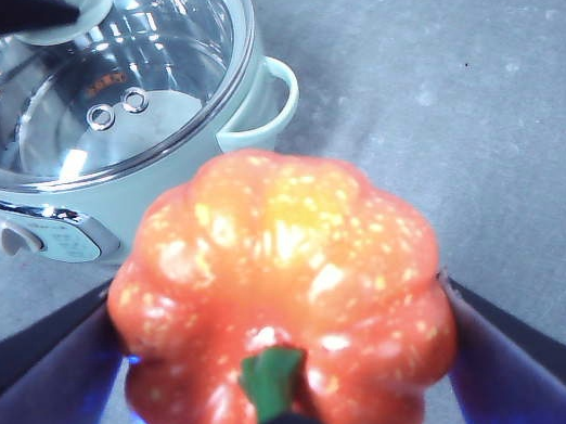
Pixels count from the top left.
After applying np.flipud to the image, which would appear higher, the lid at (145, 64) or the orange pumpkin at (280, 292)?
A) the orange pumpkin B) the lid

A

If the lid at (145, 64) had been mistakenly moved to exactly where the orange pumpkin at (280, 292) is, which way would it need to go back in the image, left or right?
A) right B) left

B

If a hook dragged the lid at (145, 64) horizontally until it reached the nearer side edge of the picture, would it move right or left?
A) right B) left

B

